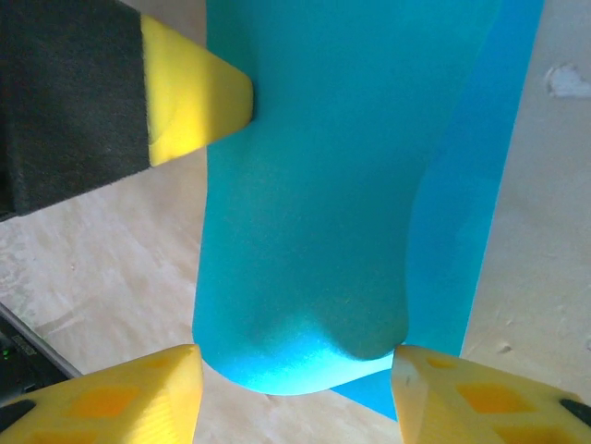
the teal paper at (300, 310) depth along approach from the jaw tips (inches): 1.0
